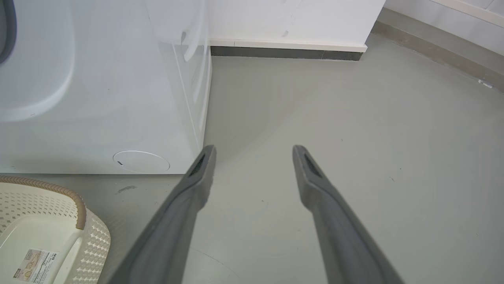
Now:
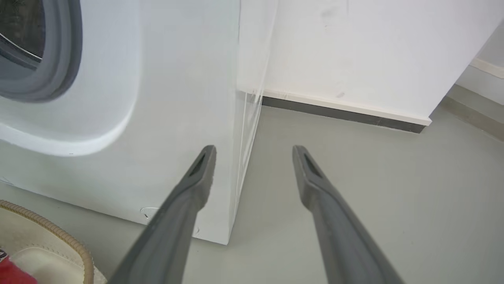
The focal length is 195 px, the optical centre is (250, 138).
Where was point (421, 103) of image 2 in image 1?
[354, 32]
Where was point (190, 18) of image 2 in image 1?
out of view
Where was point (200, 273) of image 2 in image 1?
hidden
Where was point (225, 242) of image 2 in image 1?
hidden
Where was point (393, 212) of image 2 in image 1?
[333, 127]
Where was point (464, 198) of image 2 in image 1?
[392, 108]
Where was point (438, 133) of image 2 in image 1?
[375, 59]
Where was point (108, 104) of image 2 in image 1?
[50, 57]
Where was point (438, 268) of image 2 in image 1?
[367, 161]
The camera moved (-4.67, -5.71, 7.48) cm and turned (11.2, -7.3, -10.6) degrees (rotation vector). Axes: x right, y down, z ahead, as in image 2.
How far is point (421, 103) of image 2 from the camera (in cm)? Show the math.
In image 1: (354, 32)
Lens distortion: small
With the camera's turn undone = (354, 32) rotated by (-11.2, 7.3, 10.6) degrees = (394, 93)
Shift in x = 394 − 421 = -27 px
Pixels from centre = 394 − 250 = 144 px
Depth = (focal length × move right − pixels from centre × move ahead) / shift = (195 × (-4.67) − 144 × 7.48) / (-27) = (-910.65 − 1077.12) / (-27) = -1987.77 / (-27) = 73.6 cm
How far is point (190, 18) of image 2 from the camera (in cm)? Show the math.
In image 1: out of view, so can't triangulate
Estimated depth ≈ 12.4 cm
